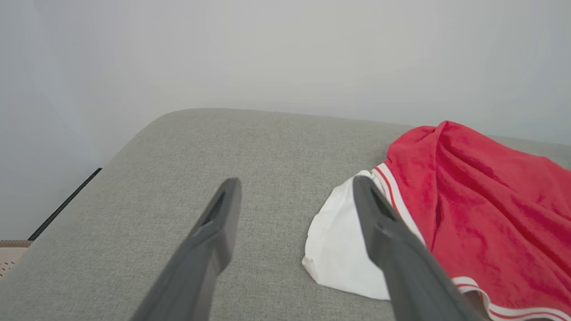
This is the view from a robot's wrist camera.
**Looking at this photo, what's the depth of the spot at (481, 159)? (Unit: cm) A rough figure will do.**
31

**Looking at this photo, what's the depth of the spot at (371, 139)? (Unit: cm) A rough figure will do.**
41

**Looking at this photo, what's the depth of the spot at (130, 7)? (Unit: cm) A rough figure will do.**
56

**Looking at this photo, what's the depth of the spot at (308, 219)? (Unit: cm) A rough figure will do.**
29

